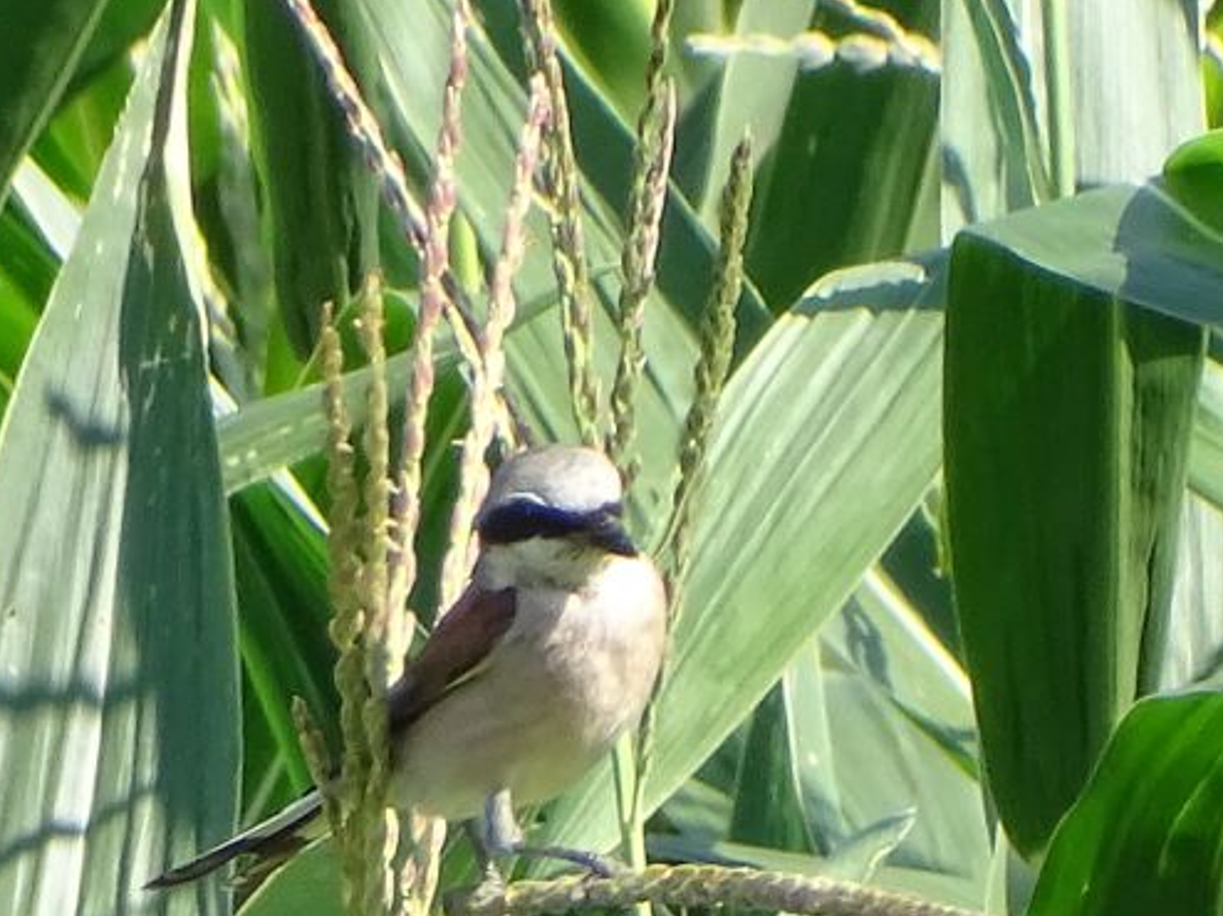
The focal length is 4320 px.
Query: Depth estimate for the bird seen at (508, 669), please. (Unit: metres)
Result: Estimated at 0.985m.
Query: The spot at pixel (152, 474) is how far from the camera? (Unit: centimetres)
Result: Close to 84.7cm.
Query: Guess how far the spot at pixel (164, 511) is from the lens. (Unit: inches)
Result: It's roughly 33.2in from the lens.
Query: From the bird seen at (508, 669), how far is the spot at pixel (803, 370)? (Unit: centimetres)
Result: Around 12.8cm.
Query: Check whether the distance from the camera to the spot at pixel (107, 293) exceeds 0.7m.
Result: Yes
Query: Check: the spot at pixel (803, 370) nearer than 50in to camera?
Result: Yes
